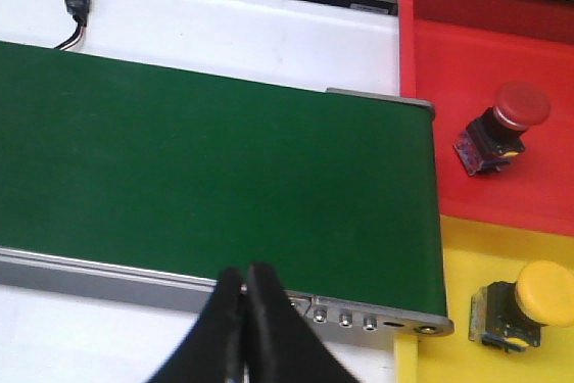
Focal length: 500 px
Prompt: Shift needed to aim at the yellow tray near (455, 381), excluding any forward motion, in millimeters?
Response: right by 132 millimeters, then down by 173 millimeters

Prompt: fingertips to the yellow button near (545, 284), forward component along the approach axis only, in millimeters?
Response: 148 millimeters

Prompt: Still short of the yellow tray after the jaws advance 400 millimeters straight ahead? (yes/no)
Response: no

Prompt: how far forward must the claw go to be level with the red button near (523, 103)
(Unit: millimeters)
Response: 253 millimeters

Prompt: so is the yellow button near (545, 284) left of the tool tip or what
(yes/no)
Response: no

Prompt: What lateral offset separates the red button near (523, 103) from the gripper's fingertips, in millimeters?
Response: right by 191 millimeters

